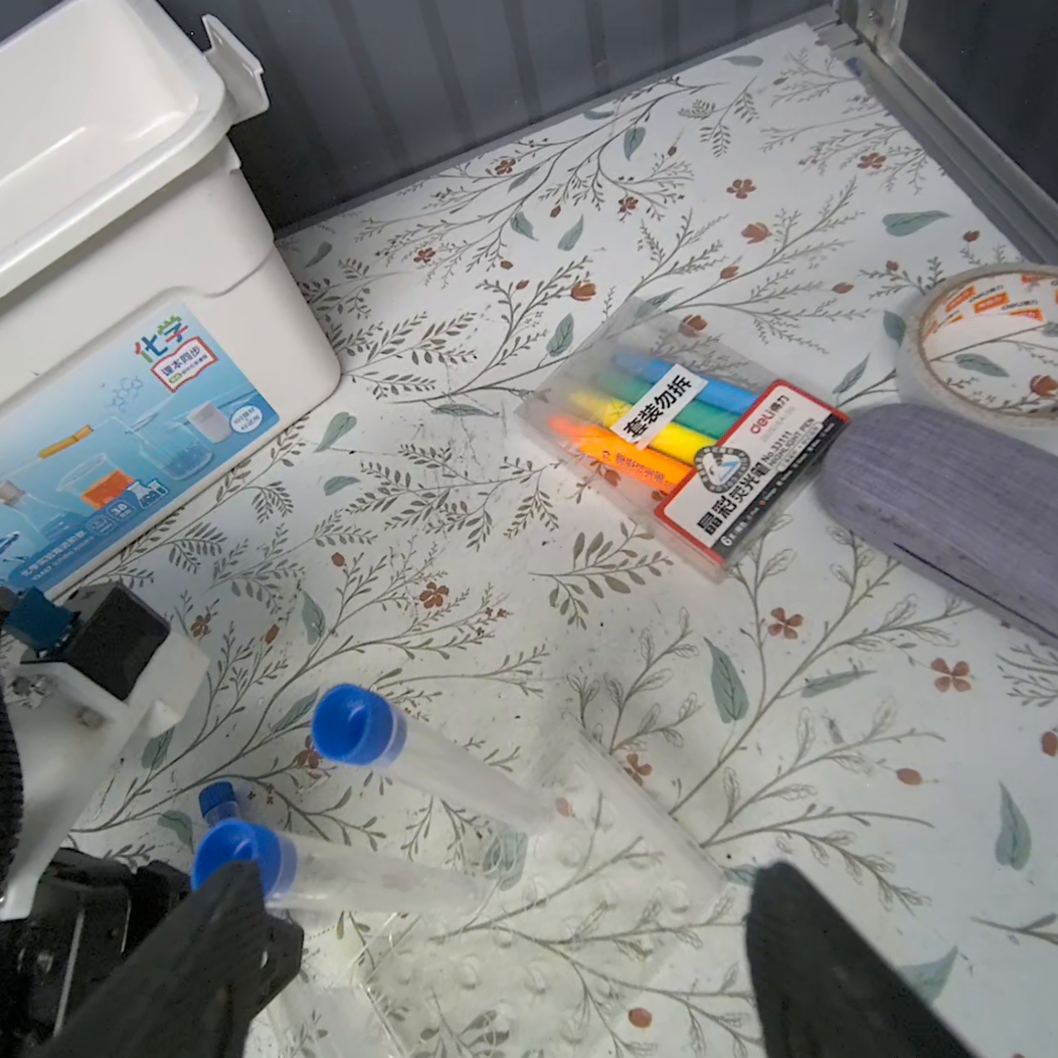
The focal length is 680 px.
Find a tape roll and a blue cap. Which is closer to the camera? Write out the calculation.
Tape roll: at (1028, 347), depth ≈ 32.1 cm
Blue cap: at (357, 724), depth ≈ 14.6 cm
Comparison: 14.6 < 32.1
Closer: blue cap
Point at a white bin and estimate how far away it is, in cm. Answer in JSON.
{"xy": [2, 310], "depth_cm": 28.7}
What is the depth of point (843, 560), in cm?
29.8
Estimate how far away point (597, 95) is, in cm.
54.4
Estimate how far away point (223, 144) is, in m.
0.297
